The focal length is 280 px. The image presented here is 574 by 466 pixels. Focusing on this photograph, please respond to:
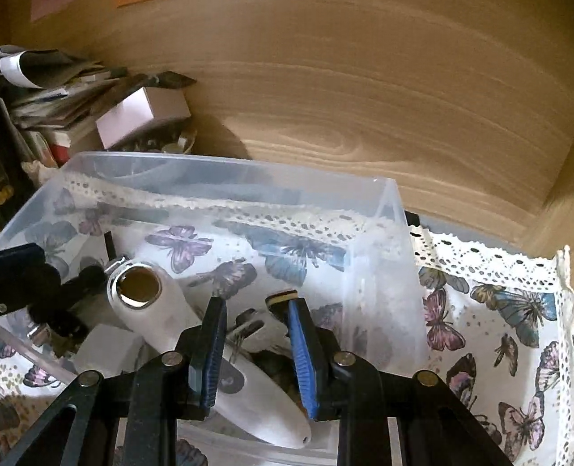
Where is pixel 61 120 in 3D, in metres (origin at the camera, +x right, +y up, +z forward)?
(-0.205, 0.108, 0.177)

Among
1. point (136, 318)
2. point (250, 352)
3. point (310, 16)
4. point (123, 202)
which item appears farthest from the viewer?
point (123, 202)

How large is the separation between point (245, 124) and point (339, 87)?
105mm

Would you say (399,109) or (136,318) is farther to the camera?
(399,109)

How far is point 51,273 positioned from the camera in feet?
0.369

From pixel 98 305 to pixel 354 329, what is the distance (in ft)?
0.572

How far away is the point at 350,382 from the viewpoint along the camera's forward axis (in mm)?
69

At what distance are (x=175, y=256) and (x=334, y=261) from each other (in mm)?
127

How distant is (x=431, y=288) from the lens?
204mm

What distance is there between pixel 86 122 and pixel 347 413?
0.992ft

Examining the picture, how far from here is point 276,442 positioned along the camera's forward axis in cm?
11.1

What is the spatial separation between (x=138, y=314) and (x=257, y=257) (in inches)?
4.10

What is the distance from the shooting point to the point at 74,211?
199 mm

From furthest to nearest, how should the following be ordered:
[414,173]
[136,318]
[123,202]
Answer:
[414,173] > [123,202] > [136,318]

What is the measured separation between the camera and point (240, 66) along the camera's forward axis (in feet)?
0.756

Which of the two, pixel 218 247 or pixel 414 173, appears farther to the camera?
pixel 414 173

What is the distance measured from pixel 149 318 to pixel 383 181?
165 millimetres

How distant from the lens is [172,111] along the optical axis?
0.236m

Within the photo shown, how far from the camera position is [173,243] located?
21.6 cm

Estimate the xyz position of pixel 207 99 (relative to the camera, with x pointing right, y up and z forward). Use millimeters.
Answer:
(-80, 142, 260)

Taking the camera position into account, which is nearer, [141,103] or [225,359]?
[225,359]

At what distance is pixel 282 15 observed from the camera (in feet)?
0.619

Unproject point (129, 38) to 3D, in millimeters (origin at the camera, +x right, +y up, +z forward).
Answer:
(-167, 221, 214)
